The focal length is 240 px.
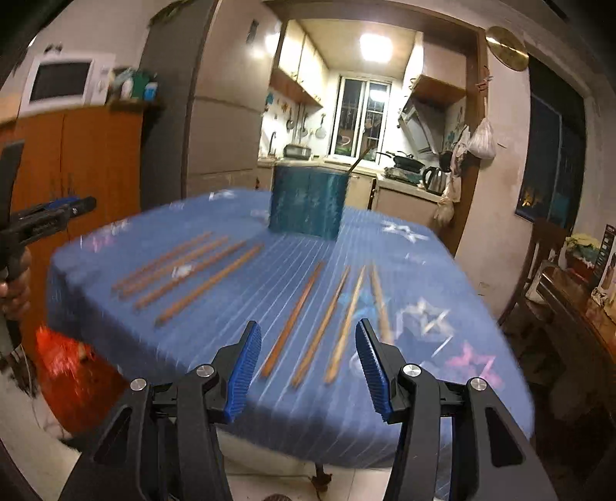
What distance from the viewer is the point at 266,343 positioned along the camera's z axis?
0.685 feet

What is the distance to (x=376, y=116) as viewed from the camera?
9.825 feet

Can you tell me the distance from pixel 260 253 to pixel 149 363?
0.247 m

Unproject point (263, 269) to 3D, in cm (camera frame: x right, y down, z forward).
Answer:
(-6.3, 1.0, 33.7)

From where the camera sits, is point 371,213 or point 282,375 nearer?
point 282,375

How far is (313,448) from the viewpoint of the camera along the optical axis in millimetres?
147

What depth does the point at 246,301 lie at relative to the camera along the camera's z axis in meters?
0.263

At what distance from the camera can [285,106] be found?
2.693 metres

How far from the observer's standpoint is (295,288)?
0.994ft

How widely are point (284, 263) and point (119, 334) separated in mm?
254

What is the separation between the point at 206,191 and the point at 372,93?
3.233 m

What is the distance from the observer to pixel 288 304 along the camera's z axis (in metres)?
0.270

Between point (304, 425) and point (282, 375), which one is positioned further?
point (282, 375)

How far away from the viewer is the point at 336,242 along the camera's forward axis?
0.479 metres

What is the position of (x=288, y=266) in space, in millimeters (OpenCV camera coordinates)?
(-28, 6, 356)

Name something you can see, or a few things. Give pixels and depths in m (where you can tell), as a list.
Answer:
- teal utensil holder (308,200): 0.444 m
- blue striped cloth (346,421): 0.143 m
- red bag (73,370)
- wooden chair (535,264)

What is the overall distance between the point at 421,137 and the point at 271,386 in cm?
263.1

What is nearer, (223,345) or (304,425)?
(304,425)
